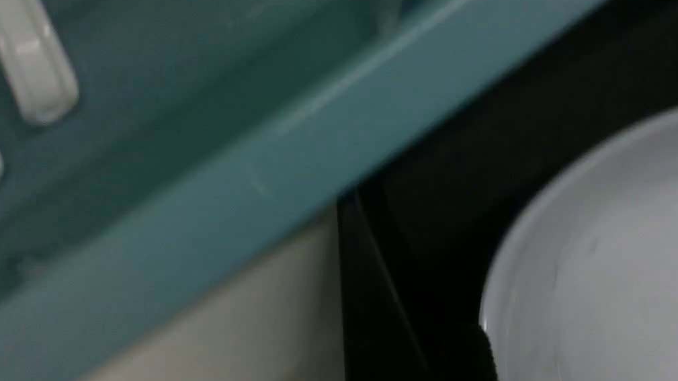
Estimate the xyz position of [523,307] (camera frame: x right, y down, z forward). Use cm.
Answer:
(5.1, 3.3, 16.5)

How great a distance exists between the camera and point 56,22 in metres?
0.159

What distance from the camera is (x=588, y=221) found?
0.169m

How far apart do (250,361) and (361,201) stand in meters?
0.056

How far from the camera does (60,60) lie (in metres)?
0.158

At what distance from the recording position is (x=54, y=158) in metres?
0.161

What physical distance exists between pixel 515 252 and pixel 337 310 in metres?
0.052

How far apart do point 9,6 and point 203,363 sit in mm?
103

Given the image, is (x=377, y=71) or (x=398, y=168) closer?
(x=377, y=71)

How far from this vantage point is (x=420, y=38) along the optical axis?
88 mm

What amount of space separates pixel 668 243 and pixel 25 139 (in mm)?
180

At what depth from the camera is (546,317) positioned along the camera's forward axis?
17.1cm

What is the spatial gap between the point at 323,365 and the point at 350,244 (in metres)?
0.041

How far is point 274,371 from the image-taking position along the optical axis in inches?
6.70

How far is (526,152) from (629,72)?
0.037m

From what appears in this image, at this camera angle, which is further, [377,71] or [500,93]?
[500,93]

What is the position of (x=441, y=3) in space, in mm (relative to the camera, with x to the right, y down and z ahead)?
(15, -27, 88)

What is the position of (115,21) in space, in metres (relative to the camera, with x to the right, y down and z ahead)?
(-0.056, -0.043, 0.160)

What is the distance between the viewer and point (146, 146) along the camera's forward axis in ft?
0.511

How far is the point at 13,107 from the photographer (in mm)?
159
